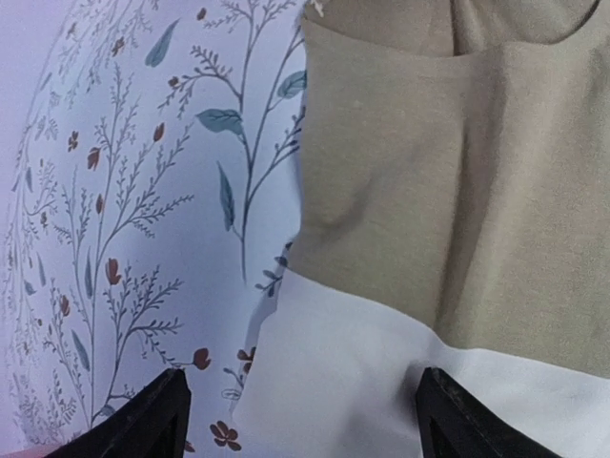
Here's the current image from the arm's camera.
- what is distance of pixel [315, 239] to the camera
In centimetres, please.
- Approximately 11.3 centimetres
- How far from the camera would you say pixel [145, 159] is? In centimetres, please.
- Approximately 15.1 centimetres
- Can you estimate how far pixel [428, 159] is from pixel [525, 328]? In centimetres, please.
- Approximately 6.4 centimetres
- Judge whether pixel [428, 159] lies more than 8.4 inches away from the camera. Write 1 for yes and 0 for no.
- 0
